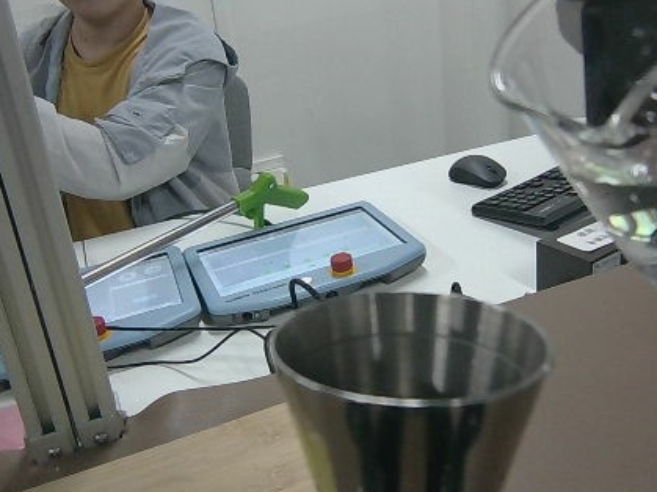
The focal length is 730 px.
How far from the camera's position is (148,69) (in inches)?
48.98

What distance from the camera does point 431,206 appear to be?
1185mm

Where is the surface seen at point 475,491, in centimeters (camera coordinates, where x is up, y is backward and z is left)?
(-7.5, -22.7, -4.5)

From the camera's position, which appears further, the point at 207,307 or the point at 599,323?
the point at 207,307

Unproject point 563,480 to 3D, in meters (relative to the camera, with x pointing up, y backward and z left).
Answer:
(-0.152, -0.476, -0.153)

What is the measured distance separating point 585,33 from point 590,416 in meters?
0.432

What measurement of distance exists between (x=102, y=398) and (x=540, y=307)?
38.5 cm

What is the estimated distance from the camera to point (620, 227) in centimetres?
17.7

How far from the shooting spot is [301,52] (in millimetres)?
2542

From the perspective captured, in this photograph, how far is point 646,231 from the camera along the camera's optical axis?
17.0 centimetres

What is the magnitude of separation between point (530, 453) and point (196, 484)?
22.5 cm

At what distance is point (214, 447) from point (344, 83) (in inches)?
88.50

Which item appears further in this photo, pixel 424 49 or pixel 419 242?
pixel 424 49

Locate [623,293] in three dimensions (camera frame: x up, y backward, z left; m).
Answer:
(-0.044, -0.672, -0.274)

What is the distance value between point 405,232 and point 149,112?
1.581 ft

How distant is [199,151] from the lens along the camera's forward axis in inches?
50.77

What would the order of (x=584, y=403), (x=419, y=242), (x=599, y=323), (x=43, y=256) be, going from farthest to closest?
(x=419, y=242)
(x=599, y=323)
(x=584, y=403)
(x=43, y=256)

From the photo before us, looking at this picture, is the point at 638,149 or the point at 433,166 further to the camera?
the point at 433,166

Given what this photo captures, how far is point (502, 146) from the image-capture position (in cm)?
142.3

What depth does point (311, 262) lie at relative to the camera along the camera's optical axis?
3.230ft

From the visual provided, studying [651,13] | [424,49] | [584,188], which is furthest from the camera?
[424,49]

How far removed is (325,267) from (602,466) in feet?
1.730

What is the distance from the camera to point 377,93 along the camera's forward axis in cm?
269.8
